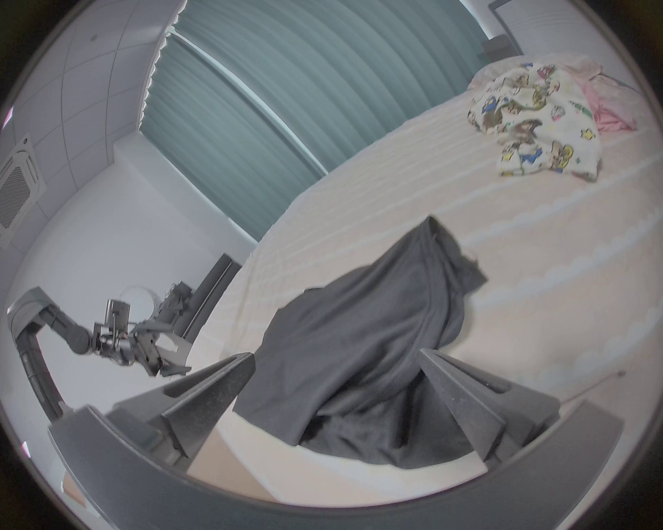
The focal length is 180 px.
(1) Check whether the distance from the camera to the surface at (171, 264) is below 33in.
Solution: No.
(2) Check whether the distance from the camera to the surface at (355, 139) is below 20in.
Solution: No.
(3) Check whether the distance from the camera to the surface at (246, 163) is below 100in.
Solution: Yes.
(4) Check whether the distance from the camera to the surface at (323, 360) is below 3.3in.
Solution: No.
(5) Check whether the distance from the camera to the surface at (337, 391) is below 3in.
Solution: No.
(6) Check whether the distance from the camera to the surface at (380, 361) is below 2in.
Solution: No.
